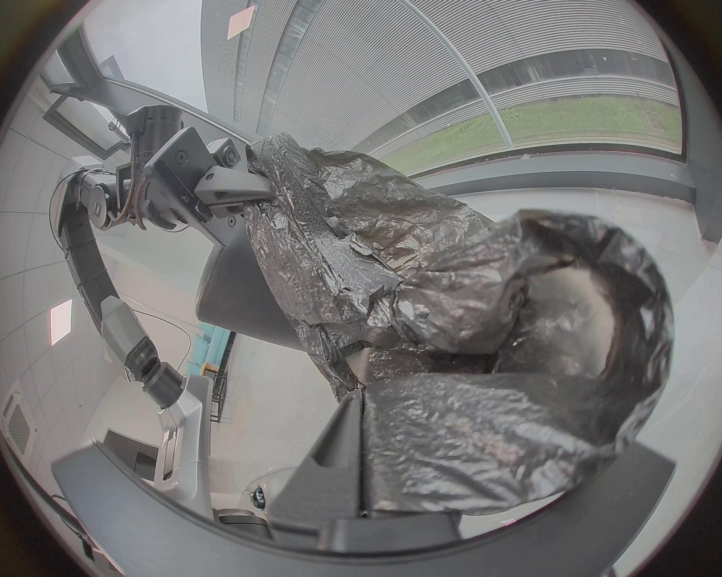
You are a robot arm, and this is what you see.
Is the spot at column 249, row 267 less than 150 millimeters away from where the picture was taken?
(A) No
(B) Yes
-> A
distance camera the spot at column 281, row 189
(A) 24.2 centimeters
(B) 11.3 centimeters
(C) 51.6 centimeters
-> B
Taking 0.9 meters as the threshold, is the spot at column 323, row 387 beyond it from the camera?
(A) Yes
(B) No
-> B
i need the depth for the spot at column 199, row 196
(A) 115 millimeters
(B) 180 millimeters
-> A
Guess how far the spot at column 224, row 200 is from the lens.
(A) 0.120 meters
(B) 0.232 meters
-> A
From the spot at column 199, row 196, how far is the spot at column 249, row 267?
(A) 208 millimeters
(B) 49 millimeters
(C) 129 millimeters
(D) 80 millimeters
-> A
